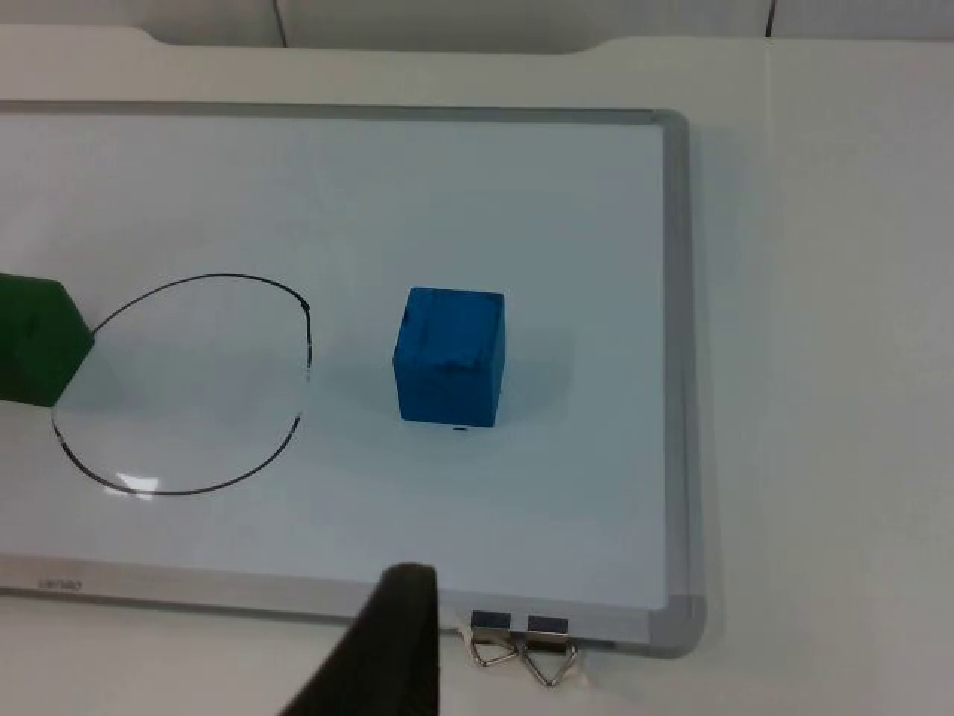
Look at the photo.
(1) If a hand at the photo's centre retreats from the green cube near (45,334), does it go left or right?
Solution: Right
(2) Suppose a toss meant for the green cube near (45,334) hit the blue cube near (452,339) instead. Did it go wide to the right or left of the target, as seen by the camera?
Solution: Right
